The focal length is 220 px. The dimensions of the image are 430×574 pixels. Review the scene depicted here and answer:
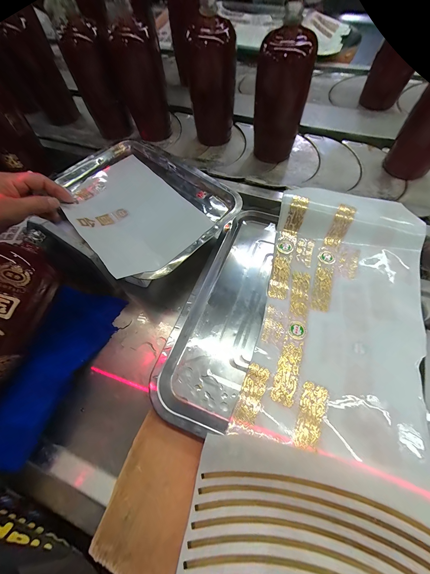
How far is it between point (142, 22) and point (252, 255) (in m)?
0.415

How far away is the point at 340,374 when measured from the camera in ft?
0.885

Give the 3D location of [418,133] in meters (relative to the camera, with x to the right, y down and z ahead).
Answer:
(0.322, -0.242, 0.351)

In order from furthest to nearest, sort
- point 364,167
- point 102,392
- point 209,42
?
point 364,167, point 209,42, point 102,392

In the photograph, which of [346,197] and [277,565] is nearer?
[277,565]

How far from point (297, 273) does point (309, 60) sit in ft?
1.010

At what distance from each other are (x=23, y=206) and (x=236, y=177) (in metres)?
0.336

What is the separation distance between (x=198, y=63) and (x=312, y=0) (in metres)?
0.973

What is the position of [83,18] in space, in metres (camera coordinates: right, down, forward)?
(-0.224, -0.454, 0.378)

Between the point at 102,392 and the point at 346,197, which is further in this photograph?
the point at 346,197

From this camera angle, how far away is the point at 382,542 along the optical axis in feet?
0.659

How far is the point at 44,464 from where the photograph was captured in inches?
9.33

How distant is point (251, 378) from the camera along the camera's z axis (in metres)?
0.276

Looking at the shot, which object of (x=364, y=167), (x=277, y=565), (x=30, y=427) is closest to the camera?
(x=277, y=565)

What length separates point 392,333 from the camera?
0.283m

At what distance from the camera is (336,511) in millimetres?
206

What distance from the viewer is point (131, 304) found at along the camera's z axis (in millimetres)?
336

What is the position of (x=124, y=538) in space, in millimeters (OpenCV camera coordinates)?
(-84, 233, 207)

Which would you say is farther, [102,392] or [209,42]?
[209,42]

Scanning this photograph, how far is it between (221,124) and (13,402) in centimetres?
53.8

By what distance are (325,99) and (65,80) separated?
62.0 centimetres

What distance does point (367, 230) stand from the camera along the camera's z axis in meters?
0.349

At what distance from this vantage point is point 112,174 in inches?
16.04
